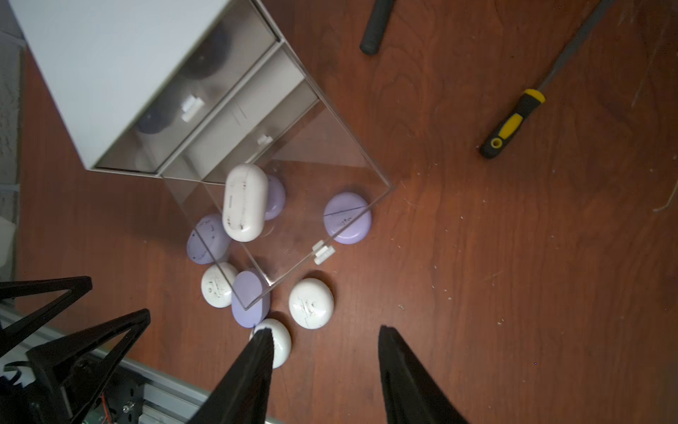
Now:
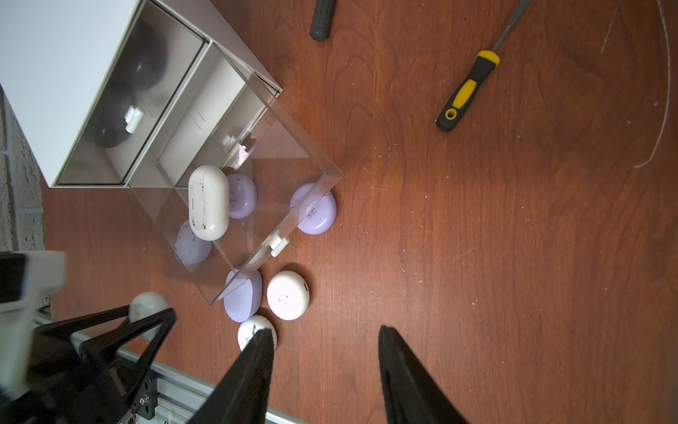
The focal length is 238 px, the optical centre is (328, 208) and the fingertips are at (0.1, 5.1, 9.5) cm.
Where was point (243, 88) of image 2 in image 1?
[293, 90]
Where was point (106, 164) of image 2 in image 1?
[141, 151]
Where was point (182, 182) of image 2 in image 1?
[212, 177]
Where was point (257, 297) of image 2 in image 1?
[267, 301]
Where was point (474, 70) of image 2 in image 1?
[520, 105]
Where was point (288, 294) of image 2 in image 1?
[314, 302]
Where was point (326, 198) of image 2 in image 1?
[365, 209]
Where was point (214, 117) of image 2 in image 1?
[258, 115]
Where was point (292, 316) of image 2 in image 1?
[314, 325]
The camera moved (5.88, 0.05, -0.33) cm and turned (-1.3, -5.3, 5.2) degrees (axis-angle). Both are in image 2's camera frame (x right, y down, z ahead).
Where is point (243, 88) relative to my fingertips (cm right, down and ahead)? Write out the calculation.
In image 1: (293, 90)
Lens distortion: small
With the camera's turn undone = (293, 90) rotated by (1.3, 5.3, -5.2) degrees = (304, 87)
Parallax in x = 304 - 243 = 61 px
Pixels from centre = 304 - 328 = -24 px
Depth = (focal length × move right - pixels from centre × move ahead) / parallax = (238 × 5.88 - (-24) × (-0.33)) / 61 = (1399.44 - 7.92) / 61 = 1391.52 / 61 = 22.8 cm
Right of the camera ≈ -8.1 cm
Down from the camera ≈ -10.6 cm
From the fingertips = (right, down, depth) - fingertips = (-8.1, -10.6, 22.8) - (0.1, 5.1, 9.5) = (-8.2, -15.7, 13.3) cm
Is that point where the fingertips would close? no
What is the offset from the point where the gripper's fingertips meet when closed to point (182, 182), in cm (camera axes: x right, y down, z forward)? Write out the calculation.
In image 1: (212, 177)
Lens distortion: small
With the camera's turn undone = (212, 177) rotated by (1.3, 5.3, -5.2) degrees = (235, 182)
Parallax in x = 235 - 182 = 53 px
Pixels from centre = 235 - 328 = -93 px
Depth = (focal length × move right - pixels from centre × move ahead) / parallax = (238 × 5.88 - (-93) × (-0.33)) / 53 = (1399.44 - 30.69) / 53 = 1368.75 / 53 = 25.8 cm
Right of the camera ≈ -15.8 cm
Down from the camera ≈ -2.6 cm
From the fingertips = (right, down, depth) - fingertips = (-15.8, -2.6, 25.8) - (0.1, 5.1, 9.5) = (-15.9, -7.7, 16.3) cm
Is that point where the fingertips would close? no
